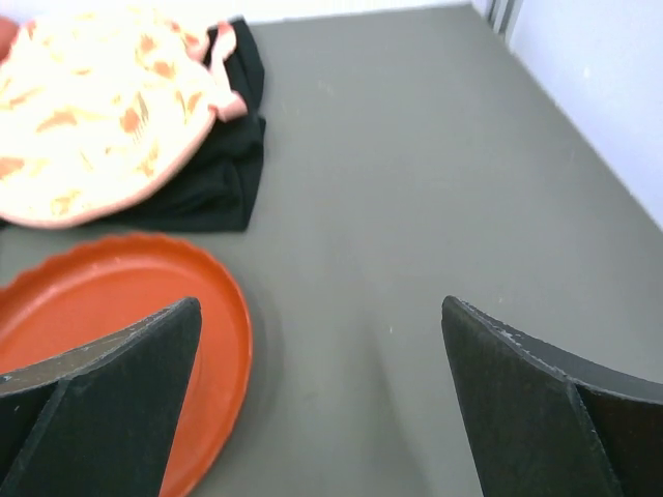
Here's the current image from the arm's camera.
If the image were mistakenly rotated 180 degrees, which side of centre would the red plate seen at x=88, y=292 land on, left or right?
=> Right
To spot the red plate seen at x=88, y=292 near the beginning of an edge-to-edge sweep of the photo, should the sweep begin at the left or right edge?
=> Left
